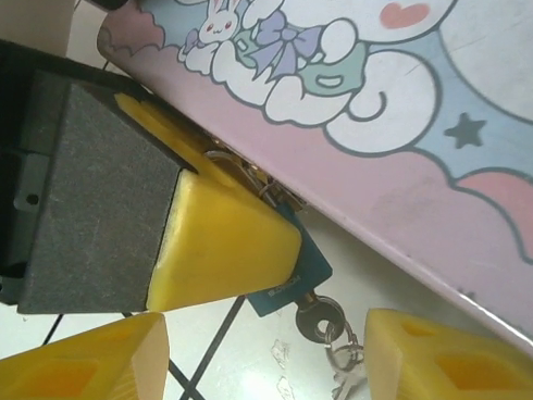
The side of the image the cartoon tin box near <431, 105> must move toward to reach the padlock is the left.
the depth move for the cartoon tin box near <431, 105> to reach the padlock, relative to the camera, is farther
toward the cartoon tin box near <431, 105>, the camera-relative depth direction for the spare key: closer
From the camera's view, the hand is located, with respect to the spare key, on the left.
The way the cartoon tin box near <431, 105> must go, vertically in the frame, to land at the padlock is down.
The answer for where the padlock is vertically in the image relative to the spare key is up.
